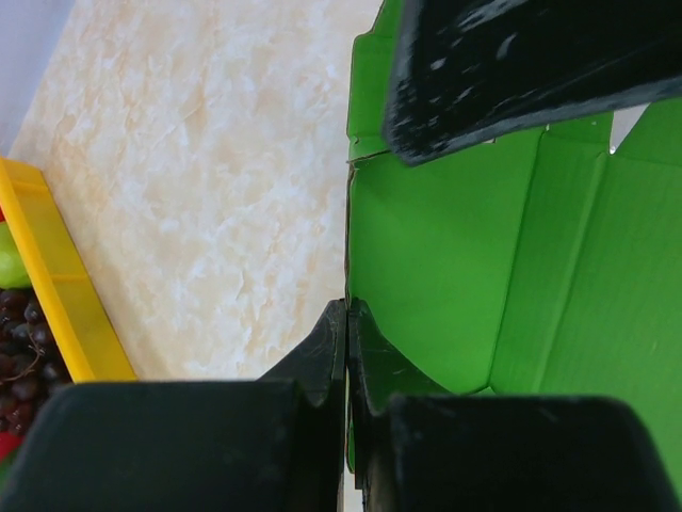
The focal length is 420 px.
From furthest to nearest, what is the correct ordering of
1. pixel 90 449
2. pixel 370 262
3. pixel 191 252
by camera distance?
pixel 191 252
pixel 370 262
pixel 90 449

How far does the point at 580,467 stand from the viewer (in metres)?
0.030

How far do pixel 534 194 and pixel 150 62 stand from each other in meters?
0.421

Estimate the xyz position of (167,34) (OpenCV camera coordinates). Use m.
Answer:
(-0.181, -0.225, 0.418)

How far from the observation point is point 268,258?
0.353 metres

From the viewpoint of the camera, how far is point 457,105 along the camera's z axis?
79 millimetres

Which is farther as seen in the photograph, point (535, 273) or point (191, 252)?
point (191, 252)

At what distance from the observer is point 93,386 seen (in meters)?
0.035

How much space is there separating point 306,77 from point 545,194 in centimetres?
25.4

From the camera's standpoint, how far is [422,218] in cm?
14.7

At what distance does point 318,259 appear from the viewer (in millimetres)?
334

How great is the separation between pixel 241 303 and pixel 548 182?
0.901 feet

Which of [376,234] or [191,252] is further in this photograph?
[191,252]

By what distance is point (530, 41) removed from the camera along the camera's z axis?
0.219 feet

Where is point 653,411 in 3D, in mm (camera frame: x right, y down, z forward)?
(105, 53, 141)

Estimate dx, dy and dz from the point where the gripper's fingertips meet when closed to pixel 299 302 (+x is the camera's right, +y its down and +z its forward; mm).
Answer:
(-39, 18, 189)

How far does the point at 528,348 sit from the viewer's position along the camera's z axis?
0.179 metres

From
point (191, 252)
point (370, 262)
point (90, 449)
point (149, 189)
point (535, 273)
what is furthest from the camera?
point (149, 189)

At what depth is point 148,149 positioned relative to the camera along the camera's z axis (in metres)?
0.419

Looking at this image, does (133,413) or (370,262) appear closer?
(133,413)

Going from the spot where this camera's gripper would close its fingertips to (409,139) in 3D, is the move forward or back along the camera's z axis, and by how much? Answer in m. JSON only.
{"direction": "back", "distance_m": 0.061}

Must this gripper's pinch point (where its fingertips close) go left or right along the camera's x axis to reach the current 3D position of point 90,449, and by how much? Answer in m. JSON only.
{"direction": "left", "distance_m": 0.020}

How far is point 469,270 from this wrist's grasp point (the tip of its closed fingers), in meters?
0.053

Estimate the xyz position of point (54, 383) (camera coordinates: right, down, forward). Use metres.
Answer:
(-0.279, 0.121, 0.394)

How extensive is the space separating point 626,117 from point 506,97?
0.080 m

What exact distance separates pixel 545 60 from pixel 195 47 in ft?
1.360

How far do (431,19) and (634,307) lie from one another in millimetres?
124
